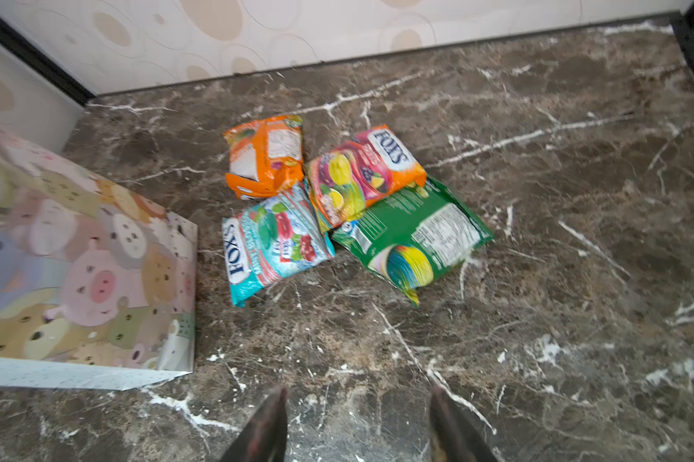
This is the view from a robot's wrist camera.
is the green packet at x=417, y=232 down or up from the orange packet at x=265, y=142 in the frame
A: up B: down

B

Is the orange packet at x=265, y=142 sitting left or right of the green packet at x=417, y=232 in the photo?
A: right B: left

B

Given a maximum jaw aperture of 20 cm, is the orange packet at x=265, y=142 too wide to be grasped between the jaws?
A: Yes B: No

B

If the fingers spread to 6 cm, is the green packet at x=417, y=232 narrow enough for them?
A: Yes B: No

B

